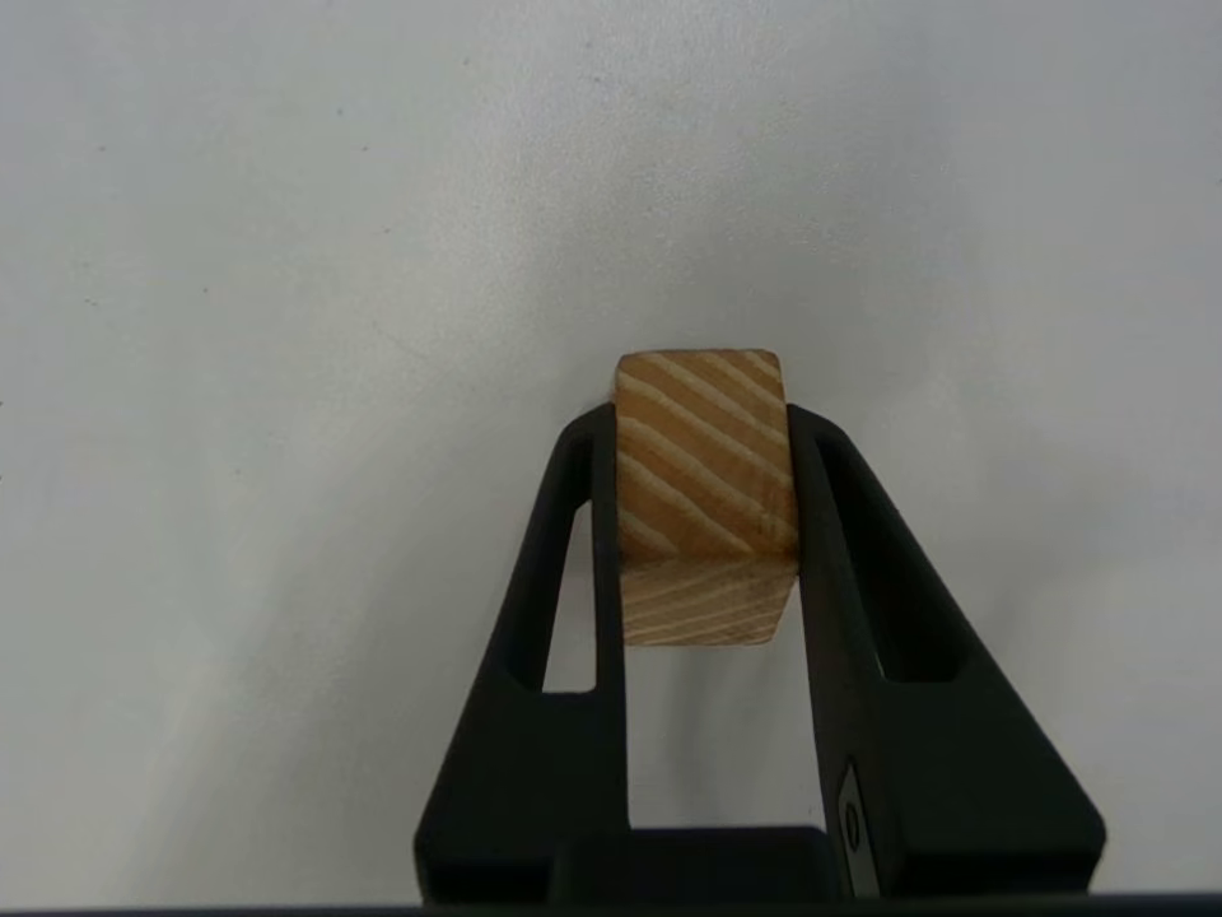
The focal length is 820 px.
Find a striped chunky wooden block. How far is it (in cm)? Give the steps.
Location: (700, 405)
Edges: (700, 351), (712, 644)
Size in pixels = √((712 − 700)² + (644 − 351)²) = 293 px
Actual size ≈ 4.5 cm
Distance = focal length × actual size / size in pixels = 820 × 4.5 / 293 = 12.6 cm
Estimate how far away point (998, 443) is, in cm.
13.3
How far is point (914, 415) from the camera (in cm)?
13.1
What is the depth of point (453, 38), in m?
0.117
